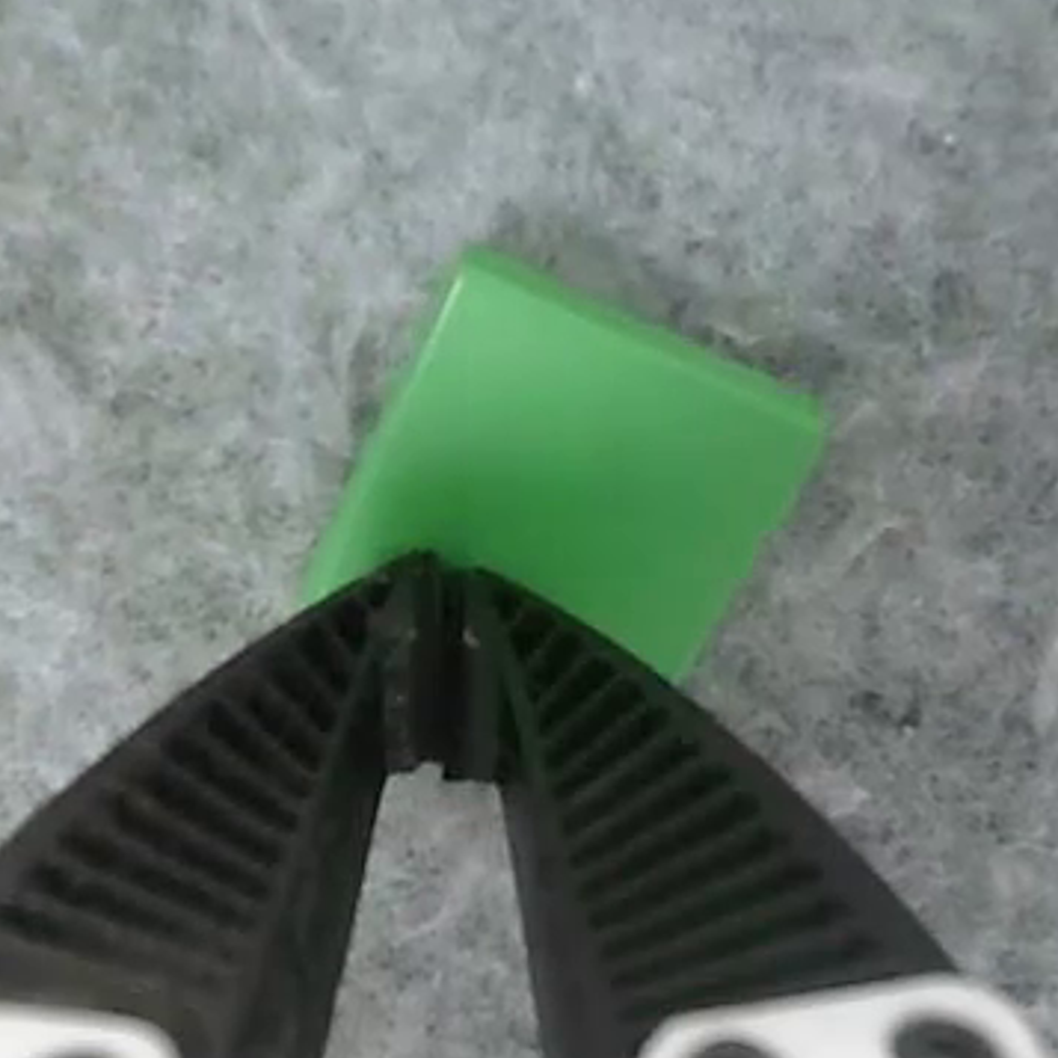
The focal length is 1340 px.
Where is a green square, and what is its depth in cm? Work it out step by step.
Pixel: (570, 448)
Endpoints: (383, 414), (740, 582)
Span in the image = √((740 − 383)² + (582 − 414)²) = 395 px
Physical span ≈ 3.5 cm
Depth = focal length × physical span ÷ span in the image = 1340 × 3.5 ÷ 395 = 11.9 cm
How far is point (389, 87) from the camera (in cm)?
11.8
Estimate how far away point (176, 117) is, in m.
0.116
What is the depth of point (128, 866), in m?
0.087
